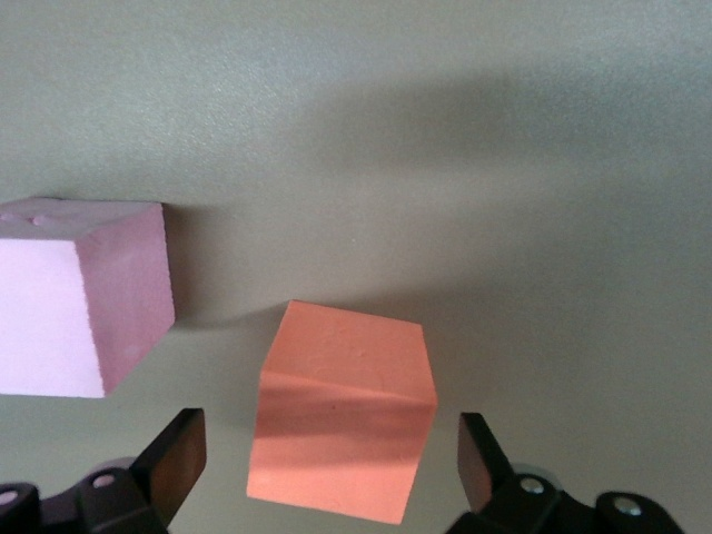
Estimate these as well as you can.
What's the distance from my viewpoint to the sharp-edged orange cube? Round it. approximately 0.15m
What's the actual width across the sharp-edged orange cube? Round it. approximately 0.06m
